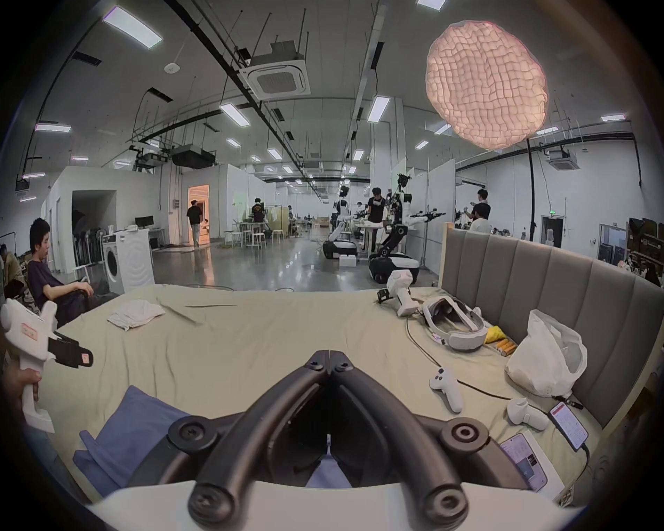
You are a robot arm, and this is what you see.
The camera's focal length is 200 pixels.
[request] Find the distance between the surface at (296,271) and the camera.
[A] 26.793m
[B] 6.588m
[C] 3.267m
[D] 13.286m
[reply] [C]
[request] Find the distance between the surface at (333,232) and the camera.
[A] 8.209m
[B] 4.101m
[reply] [B]
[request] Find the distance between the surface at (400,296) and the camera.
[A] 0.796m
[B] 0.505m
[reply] [A]
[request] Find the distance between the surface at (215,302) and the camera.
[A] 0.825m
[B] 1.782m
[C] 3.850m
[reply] [A]
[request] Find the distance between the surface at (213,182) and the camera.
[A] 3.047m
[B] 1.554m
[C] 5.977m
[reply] [C]
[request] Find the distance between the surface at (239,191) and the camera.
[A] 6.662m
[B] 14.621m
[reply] [A]
